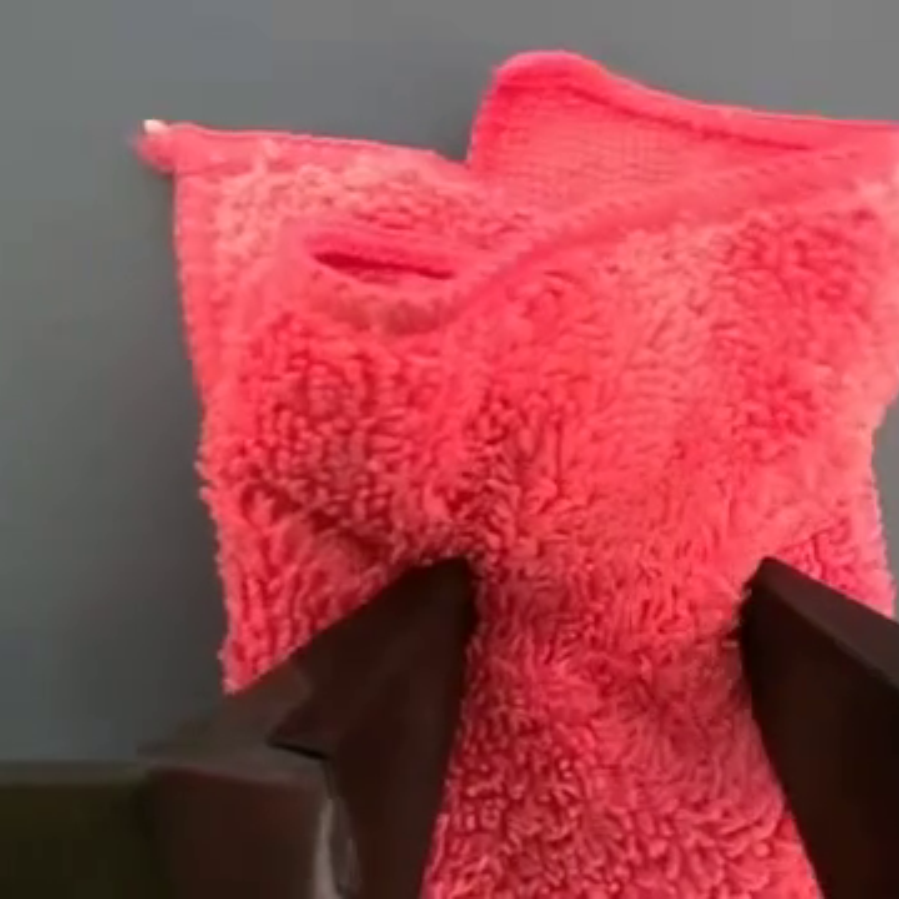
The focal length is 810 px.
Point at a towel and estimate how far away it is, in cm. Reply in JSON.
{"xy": [548, 348], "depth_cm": 9.2}
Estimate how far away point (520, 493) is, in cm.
9.3
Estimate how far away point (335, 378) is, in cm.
8.8
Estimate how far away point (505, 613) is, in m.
0.096
